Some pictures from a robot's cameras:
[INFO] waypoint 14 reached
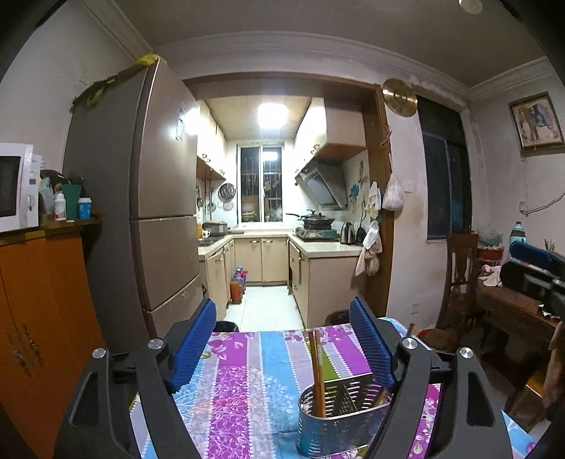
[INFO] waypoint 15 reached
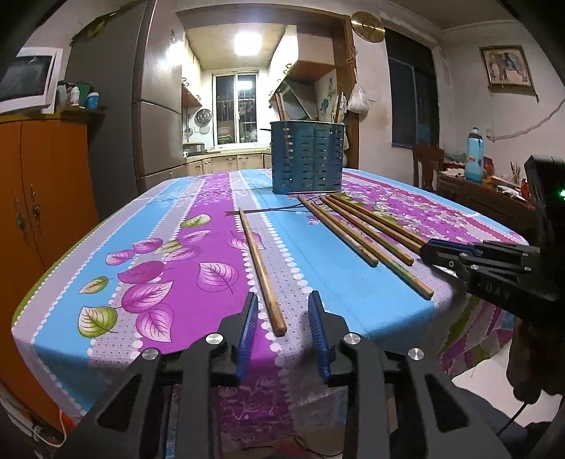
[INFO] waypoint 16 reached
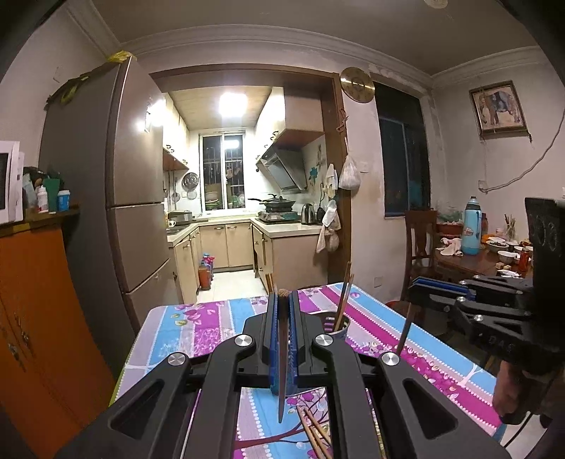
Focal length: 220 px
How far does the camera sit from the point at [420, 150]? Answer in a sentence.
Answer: I'd estimate 6.0 feet.
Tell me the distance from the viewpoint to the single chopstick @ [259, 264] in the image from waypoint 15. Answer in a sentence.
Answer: The camera is 0.6 feet from the single chopstick @ [259, 264] in the image from waypoint 15.
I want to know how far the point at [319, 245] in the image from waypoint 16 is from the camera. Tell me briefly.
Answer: Somewhere near 5.8 feet.
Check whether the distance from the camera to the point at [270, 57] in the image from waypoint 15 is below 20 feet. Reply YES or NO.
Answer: YES
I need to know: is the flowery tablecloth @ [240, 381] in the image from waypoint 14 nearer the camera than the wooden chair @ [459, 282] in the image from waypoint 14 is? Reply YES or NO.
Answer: YES
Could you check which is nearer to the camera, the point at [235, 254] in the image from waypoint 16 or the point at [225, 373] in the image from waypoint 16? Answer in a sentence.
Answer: The point at [225, 373] in the image from waypoint 16 is the nearer one.
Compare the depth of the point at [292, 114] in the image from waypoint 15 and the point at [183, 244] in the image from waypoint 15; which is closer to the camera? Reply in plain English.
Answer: The point at [183, 244] in the image from waypoint 15, it seems.
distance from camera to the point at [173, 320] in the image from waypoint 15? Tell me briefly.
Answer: 0.4 feet from the camera.
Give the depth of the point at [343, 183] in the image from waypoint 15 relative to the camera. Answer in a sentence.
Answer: Its depth is about 1.7 feet.
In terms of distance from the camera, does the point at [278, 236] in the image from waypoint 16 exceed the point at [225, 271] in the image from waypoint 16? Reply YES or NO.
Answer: NO
